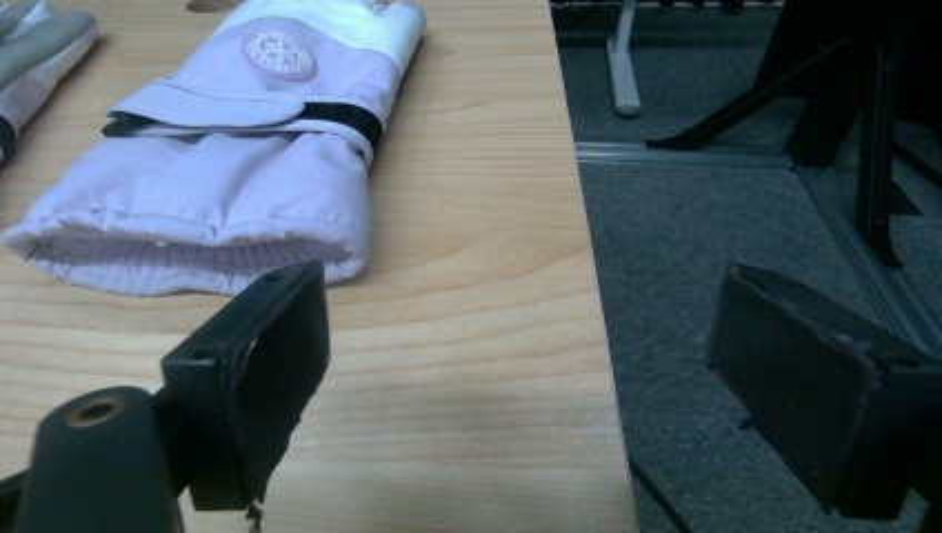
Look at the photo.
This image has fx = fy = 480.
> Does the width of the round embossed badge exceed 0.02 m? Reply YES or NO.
YES.
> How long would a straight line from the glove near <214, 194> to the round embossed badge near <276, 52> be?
0.093 m.
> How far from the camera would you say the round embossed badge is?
0.209 m.
